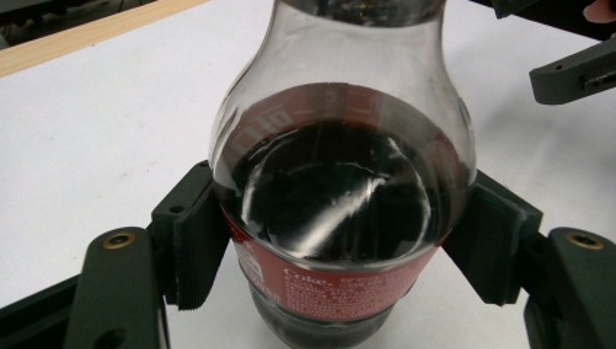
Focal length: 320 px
### Point to a cola bottle.
(342, 197)

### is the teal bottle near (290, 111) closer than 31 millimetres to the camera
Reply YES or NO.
I can't spot any teal bottle.

